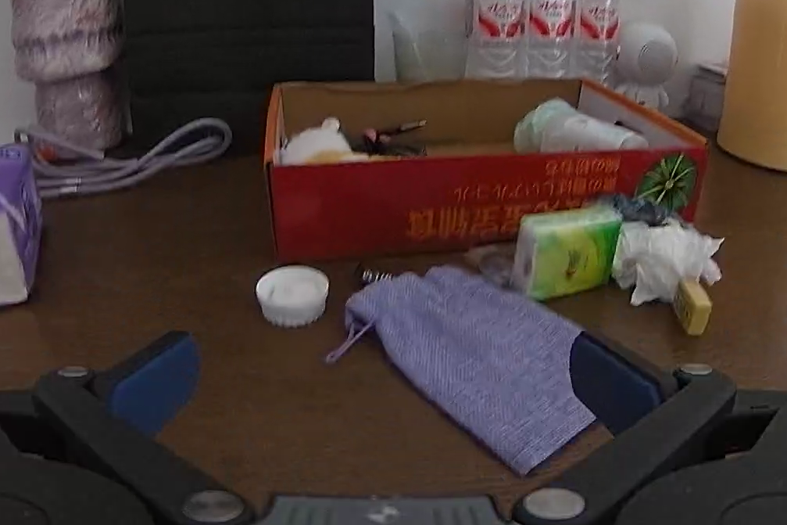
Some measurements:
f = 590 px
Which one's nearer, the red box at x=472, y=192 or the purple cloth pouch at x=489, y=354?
purple cloth pouch
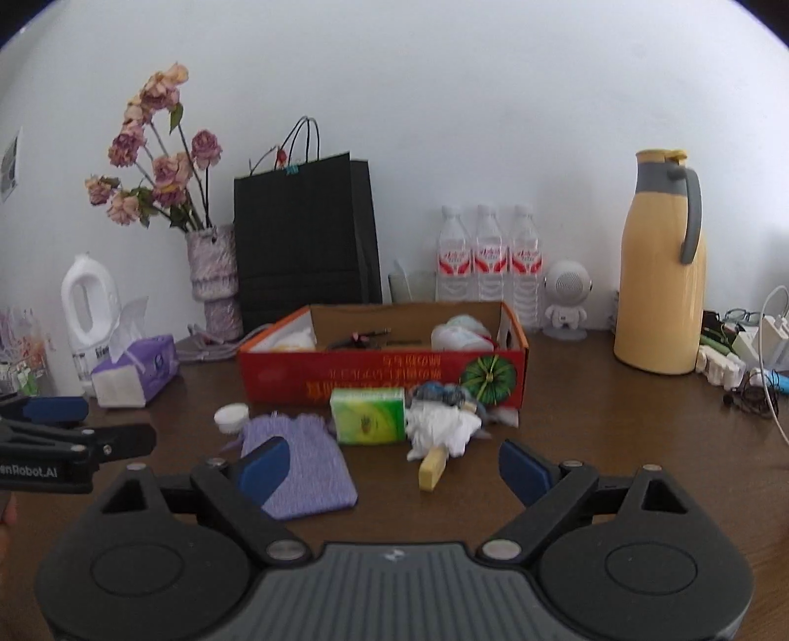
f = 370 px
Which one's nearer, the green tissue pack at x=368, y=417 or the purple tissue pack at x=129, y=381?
green tissue pack
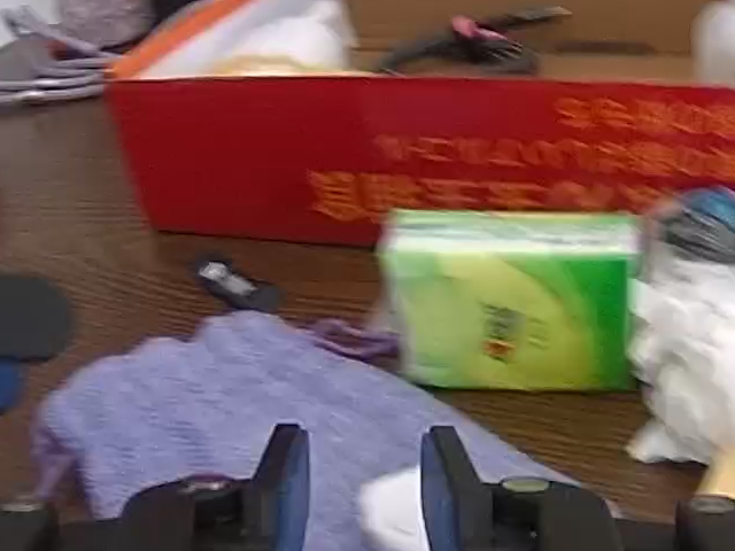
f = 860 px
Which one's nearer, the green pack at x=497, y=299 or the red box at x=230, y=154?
green pack
